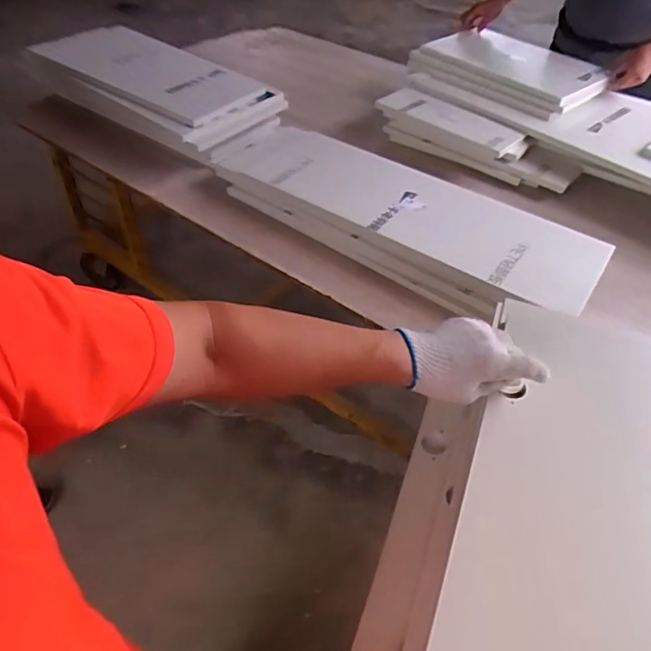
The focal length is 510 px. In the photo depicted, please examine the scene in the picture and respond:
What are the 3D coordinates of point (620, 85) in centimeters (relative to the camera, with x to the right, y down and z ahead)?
(85.4, -69.7, 149.0)

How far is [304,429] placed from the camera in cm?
169.8

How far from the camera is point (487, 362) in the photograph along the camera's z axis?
0.539 metres

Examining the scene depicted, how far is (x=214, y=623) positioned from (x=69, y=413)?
1.258 meters

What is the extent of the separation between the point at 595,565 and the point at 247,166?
1.109m

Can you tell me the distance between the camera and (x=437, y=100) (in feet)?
4.890

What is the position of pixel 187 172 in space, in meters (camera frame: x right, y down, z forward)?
(-0.384, -0.426, 1.430)

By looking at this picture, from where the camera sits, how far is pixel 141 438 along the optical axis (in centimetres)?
166.9

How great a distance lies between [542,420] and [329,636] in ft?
3.139

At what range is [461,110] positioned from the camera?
58.34 inches

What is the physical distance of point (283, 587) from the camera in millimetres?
1389

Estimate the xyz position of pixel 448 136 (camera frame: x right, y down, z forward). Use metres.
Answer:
(0.340, -0.525, 1.425)

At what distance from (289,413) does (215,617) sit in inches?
24.59

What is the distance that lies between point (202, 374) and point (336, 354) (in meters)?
0.136

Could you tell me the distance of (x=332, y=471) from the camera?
1.622 m

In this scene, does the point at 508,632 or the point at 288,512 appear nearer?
the point at 508,632

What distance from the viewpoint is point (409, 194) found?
117.0 centimetres

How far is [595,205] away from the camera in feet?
4.349

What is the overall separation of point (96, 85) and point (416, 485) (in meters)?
1.407

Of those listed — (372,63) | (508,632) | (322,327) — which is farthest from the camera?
(372,63)

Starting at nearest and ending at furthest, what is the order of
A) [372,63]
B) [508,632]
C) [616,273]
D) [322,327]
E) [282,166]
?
1. [322,327]
2. [508,632]
3. [616,273]
4. [282,166]
5. [372,63]

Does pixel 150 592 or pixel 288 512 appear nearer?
pixel 150 592
